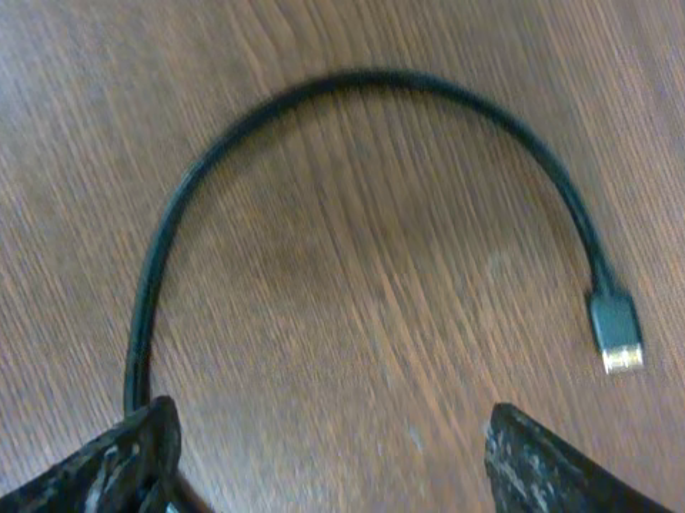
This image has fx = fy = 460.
the point at x=498, y=97 camera distance: 0.17 m.
the point at x=408, y=42 camera distance: 0.17 m.
the point at x=281, y=476 camera distance: 0.15 m.
the point at x=42, y=412 camera distance: 0.14 m.
the point at x=531, y=24 camera distance: 0.18 m.
the point at x=127, y=217 camera distance: 0.15 m.
